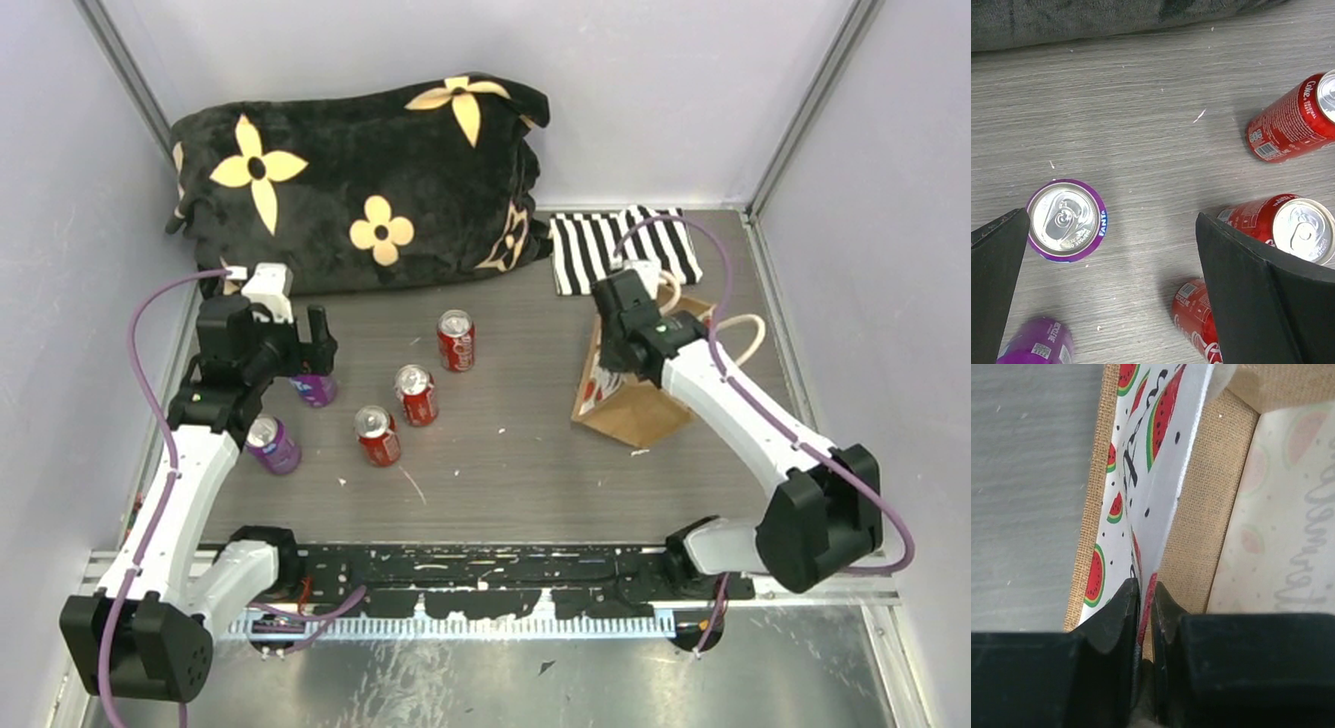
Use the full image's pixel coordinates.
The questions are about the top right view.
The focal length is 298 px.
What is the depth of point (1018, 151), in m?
0.34
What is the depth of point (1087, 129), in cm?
34.7
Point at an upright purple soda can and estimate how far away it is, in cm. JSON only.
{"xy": [1066, 220], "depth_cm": 21.5}
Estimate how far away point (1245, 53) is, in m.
0.38
